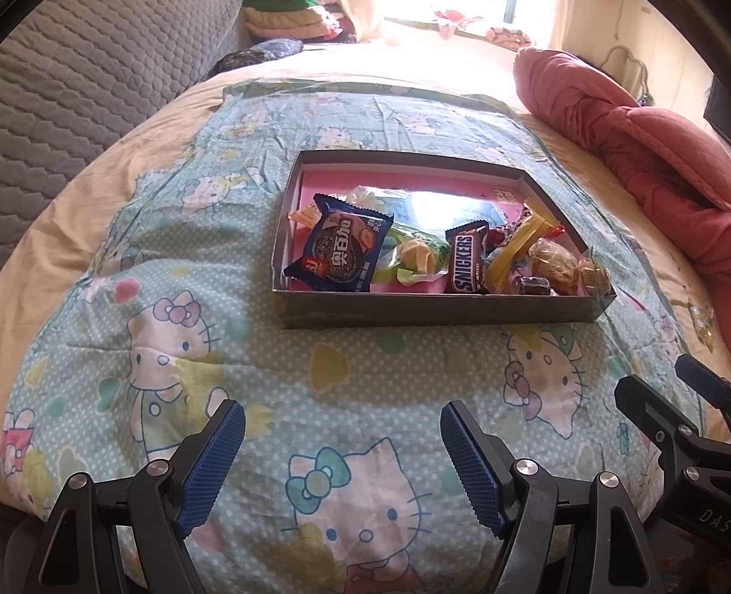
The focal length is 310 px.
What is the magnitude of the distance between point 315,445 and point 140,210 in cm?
31.1

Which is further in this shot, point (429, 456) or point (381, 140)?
point (381, 140)

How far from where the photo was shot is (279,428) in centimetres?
16.0

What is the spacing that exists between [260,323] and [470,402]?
0.499ft

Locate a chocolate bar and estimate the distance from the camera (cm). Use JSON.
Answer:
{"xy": [467, 265], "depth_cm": 22.7}

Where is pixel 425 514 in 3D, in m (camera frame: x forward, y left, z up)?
(0.136, -0.035, -0.117)

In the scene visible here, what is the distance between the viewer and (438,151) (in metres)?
0.42

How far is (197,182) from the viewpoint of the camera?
0.32 metres

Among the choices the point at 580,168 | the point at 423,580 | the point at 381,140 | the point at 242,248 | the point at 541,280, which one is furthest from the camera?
the point at 580,168

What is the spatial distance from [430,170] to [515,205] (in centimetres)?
11.6

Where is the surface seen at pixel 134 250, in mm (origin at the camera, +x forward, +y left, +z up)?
(247, 232, 53)

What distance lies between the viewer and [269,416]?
0.16 meters

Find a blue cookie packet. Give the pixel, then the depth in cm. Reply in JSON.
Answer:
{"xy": [342, 253], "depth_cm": 21.3}

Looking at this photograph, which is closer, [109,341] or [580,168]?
[109,341]

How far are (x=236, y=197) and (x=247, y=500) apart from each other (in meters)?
0.28

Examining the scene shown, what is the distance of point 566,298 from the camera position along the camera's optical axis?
8.28 inches

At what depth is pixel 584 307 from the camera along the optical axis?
22.3 centimetres

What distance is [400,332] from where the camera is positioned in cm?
21.6

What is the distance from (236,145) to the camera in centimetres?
39.5
